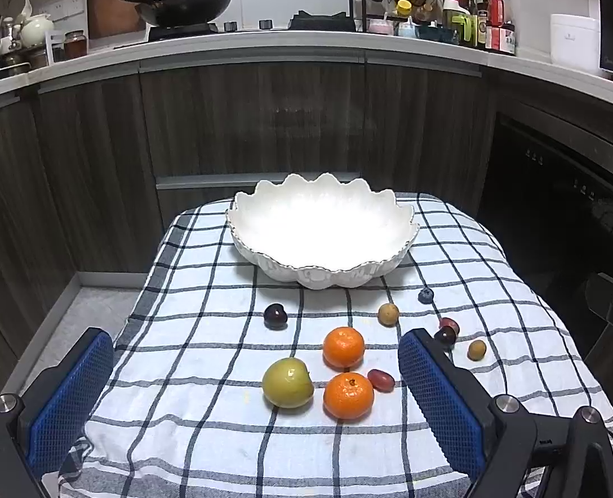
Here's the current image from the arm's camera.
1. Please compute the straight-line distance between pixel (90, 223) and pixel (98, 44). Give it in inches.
I'd say 31.8 in.
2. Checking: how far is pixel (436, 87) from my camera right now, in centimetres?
It's 82.9 cm away.
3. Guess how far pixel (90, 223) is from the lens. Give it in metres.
Its depth is about 0.964 m.
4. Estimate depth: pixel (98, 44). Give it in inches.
The depth is 42.0 in.
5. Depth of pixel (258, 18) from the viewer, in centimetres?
Close to 114.5 cm.
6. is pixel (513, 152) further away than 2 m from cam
No
